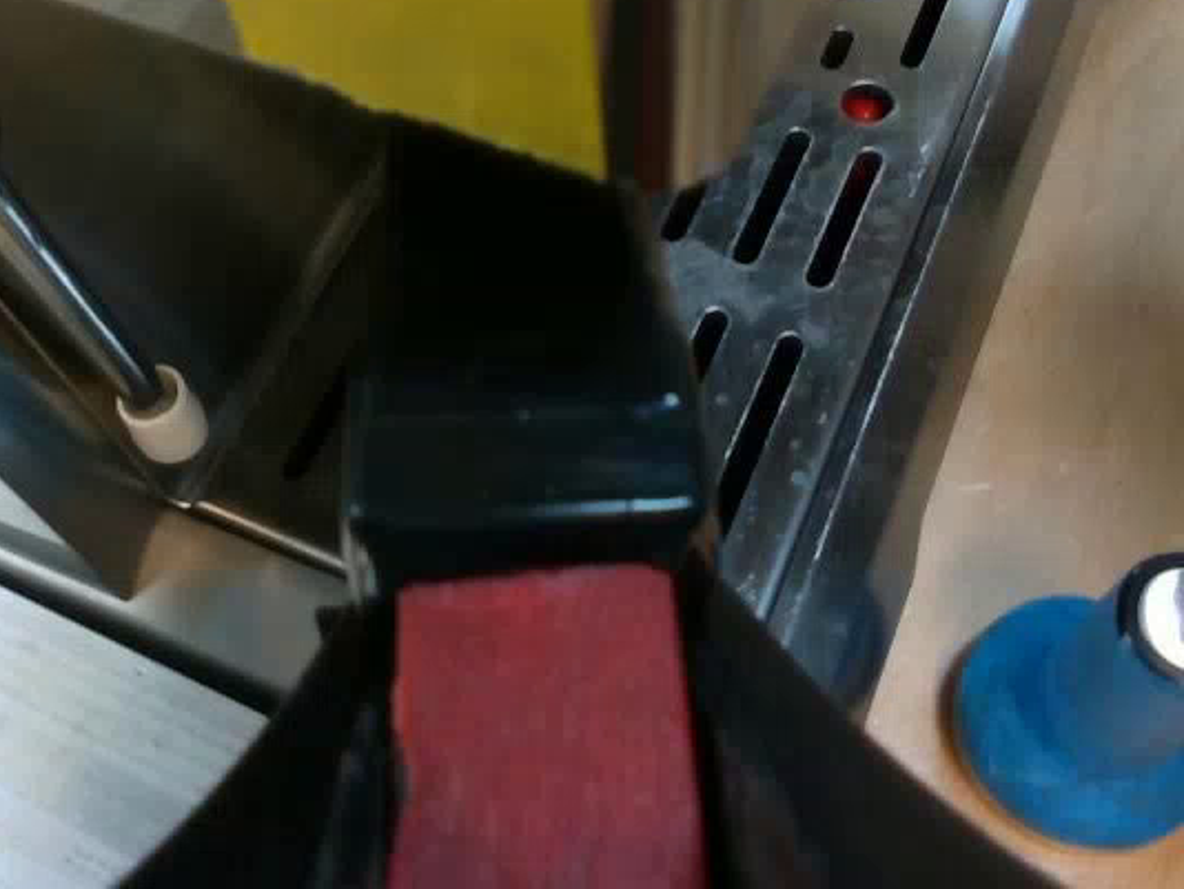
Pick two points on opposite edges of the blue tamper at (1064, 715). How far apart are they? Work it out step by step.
Real size ≈ 4.9 cm
Opposite edges: (1064, 597), (1064, 843)
Size in pixels = 843 - 597 = 246 px
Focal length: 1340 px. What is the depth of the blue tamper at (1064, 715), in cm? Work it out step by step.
Depth = focal length · real size / size in pixels = 1340 · 4.9 / 246 = 26.7 cm
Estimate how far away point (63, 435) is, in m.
0.221
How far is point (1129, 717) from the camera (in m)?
0.235
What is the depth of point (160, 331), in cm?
23.2
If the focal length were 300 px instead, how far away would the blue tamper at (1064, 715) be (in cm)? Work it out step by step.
Depth = focal length · real size / size in pixels = 300 · 4.9 / 246 = 6.0 cm
